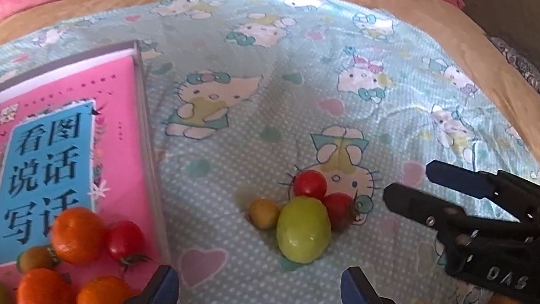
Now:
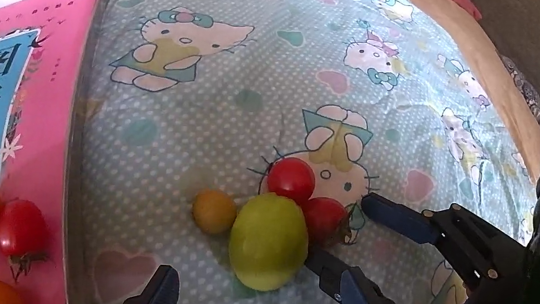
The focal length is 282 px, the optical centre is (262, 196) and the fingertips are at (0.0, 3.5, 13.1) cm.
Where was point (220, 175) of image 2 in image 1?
[260, 190]
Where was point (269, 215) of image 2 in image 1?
[301, 211]
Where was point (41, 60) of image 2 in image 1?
[105, 124]
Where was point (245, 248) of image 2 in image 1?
[287, 235]
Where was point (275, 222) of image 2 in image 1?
[306, 215]
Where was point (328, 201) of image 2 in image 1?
[340, 195]
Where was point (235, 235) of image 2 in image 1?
[280, 227]
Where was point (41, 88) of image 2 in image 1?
[113, 145]
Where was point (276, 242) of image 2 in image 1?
[308, 229]
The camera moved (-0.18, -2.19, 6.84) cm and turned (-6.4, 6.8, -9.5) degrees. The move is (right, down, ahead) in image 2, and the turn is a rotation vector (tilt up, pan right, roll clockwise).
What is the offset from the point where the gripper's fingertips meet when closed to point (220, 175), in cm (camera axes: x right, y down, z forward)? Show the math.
Match in image 1: (260, 190)
Lens distortion: small
Corrected for the turn = (260, 190) rotated by (6.4, -6.8, 9.5) degrees = (230, 155)
Shift in y = 155 - 175 = -20 px
Pixels from centre = 155 - 196 = -41 px
Depth = (focal length × move down - pixels from centre × move ahead) / shift = (282 × (-2.19) - (-41) × 6.84) / (-20) = (-617.58 - (-280.44)) / (-20) = -337.14 / (-20) = 16.9 cm
Right of the camera = (x - centre x) × depth / focal length = (220 - 262) × 16.9 / 282 = -2.5 cm
Down from the camera = (y - centre y) × depth / focal length = (175 - 196) × 16.9 / 282 = -1.3 cm
Offset = (right, down, depth) - fingertips = (-2.5, -1.3, 16.9) - (0.0, 3.5, 13.1) = (-2.5, -4.8, 3.8) cm
Between the fingers? no
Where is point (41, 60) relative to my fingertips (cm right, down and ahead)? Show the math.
Match in image 1: (105, 124)
Lens distortion: too large to triangulate
Depth ≈ 13.9 cm
Right of the camera ≈ -16.1 cm
Down from the camera ≈ -9.9 cm
Offset = (right, down, depth) - fingertips = (-16.1, -9.9, 13.9) - (0.0, 3.5, 13.1) = (-16.1, -13.4, 0.8) cm
Between the fingers? no
